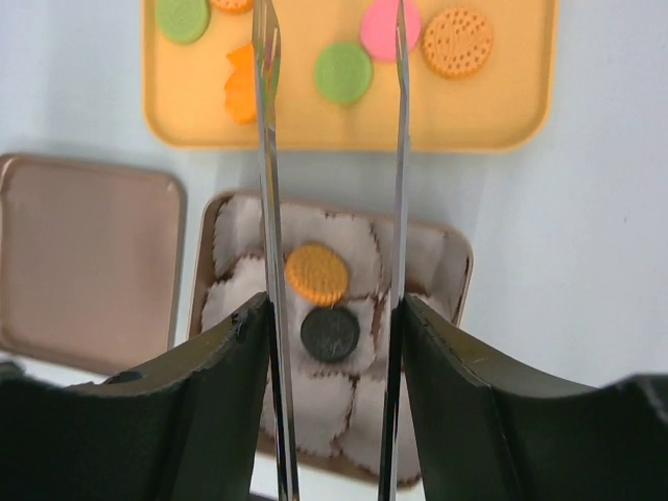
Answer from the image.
**Question:** Camera-to-orange flower near column 241, row 90 range? Use inches. Leave out the unit.
**Answer:** 12

**Question:** Could you work out the distance between the spot at column 352, row 115 and the orange flower near column 241, row 90? Use inches. Leave out the unit.
**Answer:** 3

**Question:** How far into the scene is the spot at column 644, row 325, counting from the camera? Use inches. Leave out the unit.
**Answer:** 11

